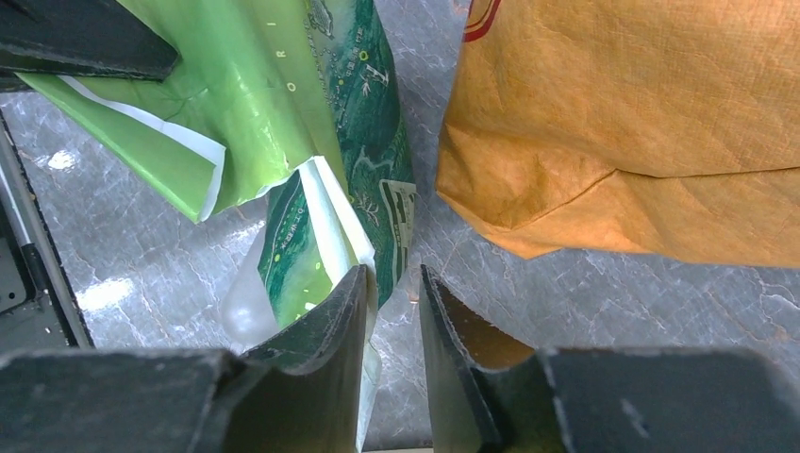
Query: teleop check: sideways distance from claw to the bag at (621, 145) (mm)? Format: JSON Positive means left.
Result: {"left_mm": -110}
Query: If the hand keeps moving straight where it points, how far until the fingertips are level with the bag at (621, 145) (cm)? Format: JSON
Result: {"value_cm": 7.1}
